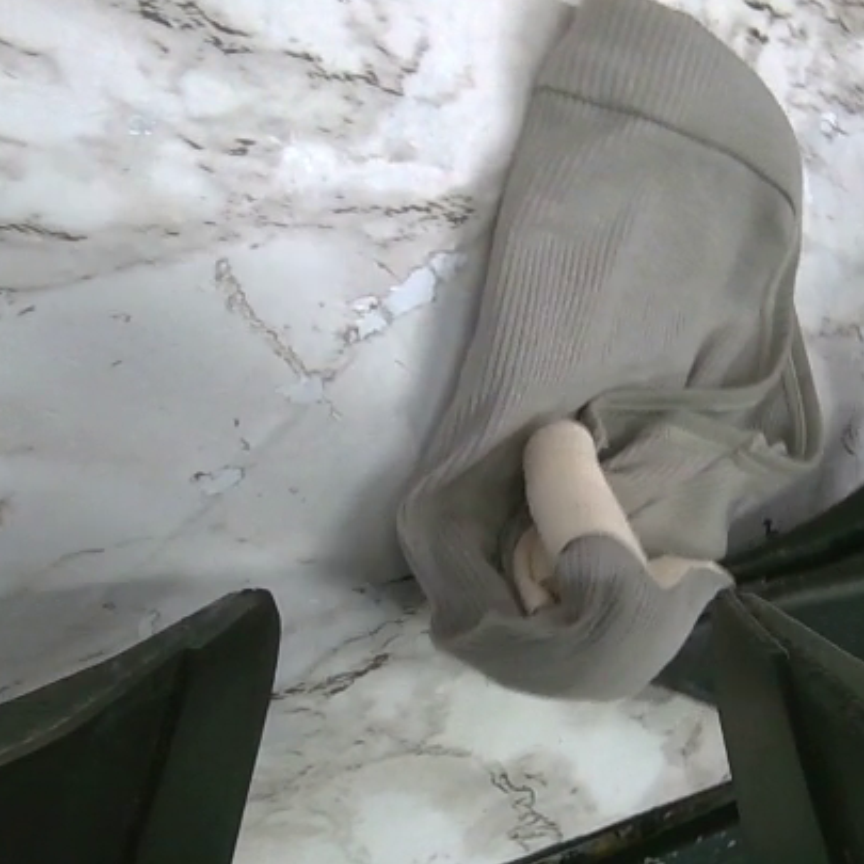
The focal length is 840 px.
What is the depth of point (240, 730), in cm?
13.0
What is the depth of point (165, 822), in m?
0.10
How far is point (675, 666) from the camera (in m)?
0.20
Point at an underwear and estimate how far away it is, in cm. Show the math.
Position in the image: (630, 348)
Edge pixels: (543, 696), (741, 61)
Apparent size = √((741 − 543)² + (696 − 61)²) = 665 px
Real size ≈ 15.1 cm
Depth = focal length × real size ÷ apparent size = 840 × 15.1 ÷ 665 = 19.1 cm
